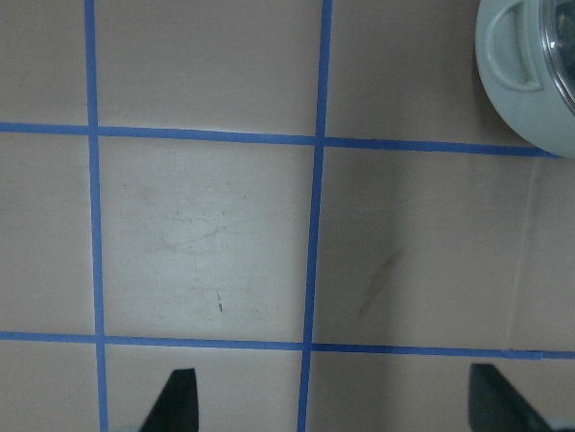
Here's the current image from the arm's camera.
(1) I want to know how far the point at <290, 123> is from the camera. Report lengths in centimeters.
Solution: 47.0 centimeters.
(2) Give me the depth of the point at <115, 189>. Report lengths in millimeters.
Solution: The depth is 484 millimeters.
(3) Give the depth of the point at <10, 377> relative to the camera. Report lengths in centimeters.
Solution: Its depth is about 52.8 centimeters.
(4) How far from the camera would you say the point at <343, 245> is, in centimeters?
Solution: It's roughly 49.6 centimeters from the lens.
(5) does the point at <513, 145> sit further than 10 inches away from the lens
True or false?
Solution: True.
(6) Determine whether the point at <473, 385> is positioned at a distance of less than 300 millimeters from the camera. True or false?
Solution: True.
